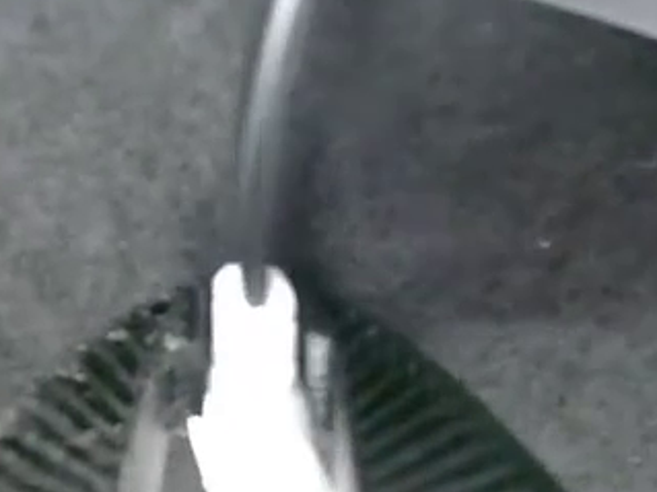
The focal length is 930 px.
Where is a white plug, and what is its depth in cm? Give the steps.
Pixel: (254, 429)
Endpoints: (189, 430), (308, 405)
Apparent span = √((308 − 189)² + (430 − 405)²) = 122 px
Real span ≈ 1.6 cm
Depth = focal length × real span / apparent span = 930 × 1.6 / 122 = 12.2 cm
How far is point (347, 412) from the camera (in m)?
0.10
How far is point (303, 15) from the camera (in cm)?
8.8
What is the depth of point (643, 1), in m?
0.09
